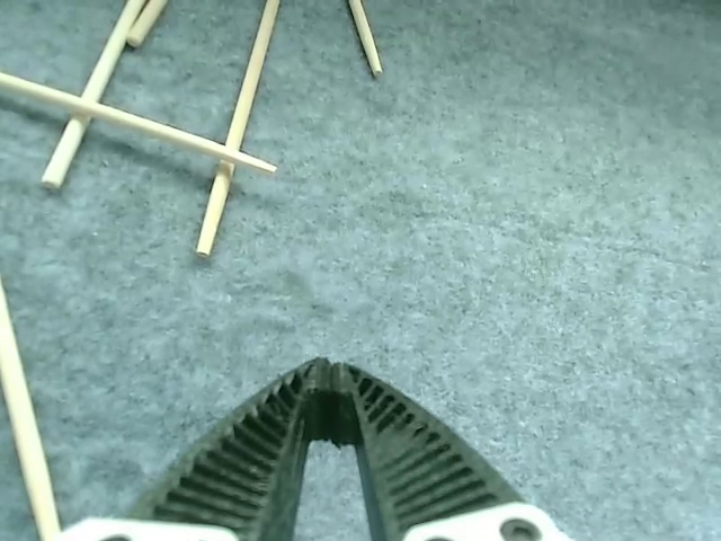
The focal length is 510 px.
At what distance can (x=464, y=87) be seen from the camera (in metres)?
0.257

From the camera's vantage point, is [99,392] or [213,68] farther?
[213,68]

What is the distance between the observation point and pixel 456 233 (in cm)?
21.9

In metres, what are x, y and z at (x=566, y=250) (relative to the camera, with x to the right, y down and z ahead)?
(0.093, -0.007, 0.227)

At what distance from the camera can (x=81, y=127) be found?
0.196 metres

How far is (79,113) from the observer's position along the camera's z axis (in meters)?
0.199

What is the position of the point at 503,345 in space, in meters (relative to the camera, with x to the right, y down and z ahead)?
(0.058, 0.031, 0.202)

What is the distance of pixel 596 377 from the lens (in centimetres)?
20.7

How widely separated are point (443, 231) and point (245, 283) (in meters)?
0.087

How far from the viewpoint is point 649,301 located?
0.229 meters

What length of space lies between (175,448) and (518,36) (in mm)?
265

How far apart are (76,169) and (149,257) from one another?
45mm

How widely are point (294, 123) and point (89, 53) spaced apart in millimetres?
88

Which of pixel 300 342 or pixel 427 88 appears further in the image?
pixel 427 88

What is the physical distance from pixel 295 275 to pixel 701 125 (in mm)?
252

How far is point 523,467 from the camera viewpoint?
18.4 centimetres

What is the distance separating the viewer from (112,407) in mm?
160

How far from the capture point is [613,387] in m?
0.207

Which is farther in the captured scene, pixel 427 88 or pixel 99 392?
pixel 427 88

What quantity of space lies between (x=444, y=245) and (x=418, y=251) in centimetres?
1.3

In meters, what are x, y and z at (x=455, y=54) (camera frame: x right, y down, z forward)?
(0.051, -0.109, 0.265)
